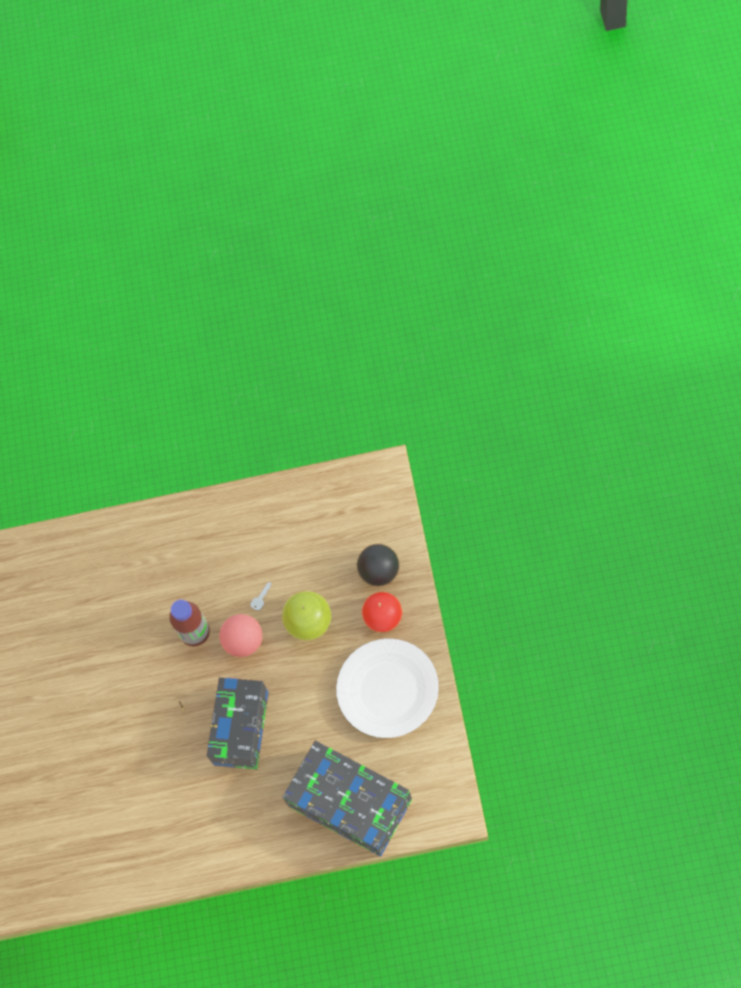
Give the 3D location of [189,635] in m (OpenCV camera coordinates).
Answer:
(-0.281, 0.220, 2.773)

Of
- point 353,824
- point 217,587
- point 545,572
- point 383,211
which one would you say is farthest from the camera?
point 383,211

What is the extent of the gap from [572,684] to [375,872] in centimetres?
51.8

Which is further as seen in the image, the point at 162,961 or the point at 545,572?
the point at 545,572

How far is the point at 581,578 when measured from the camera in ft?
11.497

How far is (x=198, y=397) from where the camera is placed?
3741 mm

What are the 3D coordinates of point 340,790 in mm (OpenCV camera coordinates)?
(-45, 440, 2646)

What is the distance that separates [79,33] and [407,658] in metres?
2.034

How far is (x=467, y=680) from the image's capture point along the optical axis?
3.449 metres

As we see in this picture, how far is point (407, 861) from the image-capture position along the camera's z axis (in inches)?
131.02

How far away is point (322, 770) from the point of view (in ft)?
8.729

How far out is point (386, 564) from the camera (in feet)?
9.122

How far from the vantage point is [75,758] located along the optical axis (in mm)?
2776

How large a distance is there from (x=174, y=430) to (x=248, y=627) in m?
1.036

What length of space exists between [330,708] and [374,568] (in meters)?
0.227

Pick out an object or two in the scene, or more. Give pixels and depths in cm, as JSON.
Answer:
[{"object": "plate", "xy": [387, 688], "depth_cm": 276.4}, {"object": "box", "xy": [237, 723], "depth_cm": 270.6}]

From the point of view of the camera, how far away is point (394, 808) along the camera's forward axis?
8.622 feet
